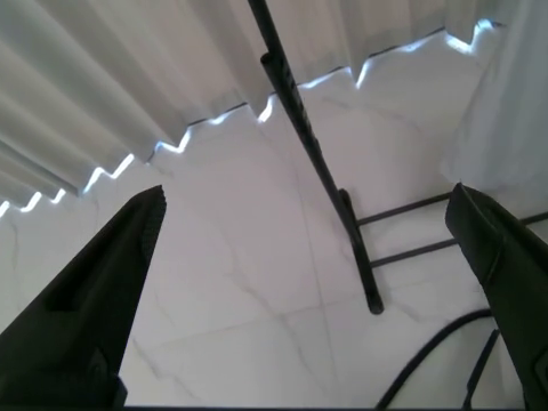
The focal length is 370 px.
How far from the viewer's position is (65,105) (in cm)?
137.8

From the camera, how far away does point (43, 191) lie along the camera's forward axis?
1.679 metres

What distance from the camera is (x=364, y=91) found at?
143.3 centimetres

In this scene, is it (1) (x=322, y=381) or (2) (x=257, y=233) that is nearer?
(1) (x=322, y=381)

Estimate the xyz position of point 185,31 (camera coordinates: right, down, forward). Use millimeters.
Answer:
(-300, -590, 1266)

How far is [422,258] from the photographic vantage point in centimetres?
107.5

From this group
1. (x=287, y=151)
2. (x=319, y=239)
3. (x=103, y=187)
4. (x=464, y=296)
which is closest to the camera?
(x=464, y=296)

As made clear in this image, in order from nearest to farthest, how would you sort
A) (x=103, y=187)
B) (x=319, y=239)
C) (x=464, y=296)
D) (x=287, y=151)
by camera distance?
1. (x=464, y=296)
2. (x=319, y=239)
3. (x=287, y=151)
4. (x=103, y=187)

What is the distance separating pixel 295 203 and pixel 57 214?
1110mm

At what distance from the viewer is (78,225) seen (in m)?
1.608

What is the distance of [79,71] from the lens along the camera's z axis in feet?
4.234

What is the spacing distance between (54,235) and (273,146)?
40.66 inches

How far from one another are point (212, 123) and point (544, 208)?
1.233 m

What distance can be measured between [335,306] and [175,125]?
1.002 meters

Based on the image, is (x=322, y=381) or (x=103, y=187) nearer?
(x=322, y=381)

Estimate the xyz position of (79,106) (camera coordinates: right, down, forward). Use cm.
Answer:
(-71.1, -36.1, 136.4)

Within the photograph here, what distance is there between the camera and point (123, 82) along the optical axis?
133.5 cm

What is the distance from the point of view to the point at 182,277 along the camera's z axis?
1.319 m

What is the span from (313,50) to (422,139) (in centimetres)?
54.4

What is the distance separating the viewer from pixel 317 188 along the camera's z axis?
1303mm

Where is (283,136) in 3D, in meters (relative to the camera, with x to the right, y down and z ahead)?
(0.037, -0.270, 1.468)

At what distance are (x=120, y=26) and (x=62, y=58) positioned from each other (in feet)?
0.736

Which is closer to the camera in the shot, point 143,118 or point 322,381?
point 322,381
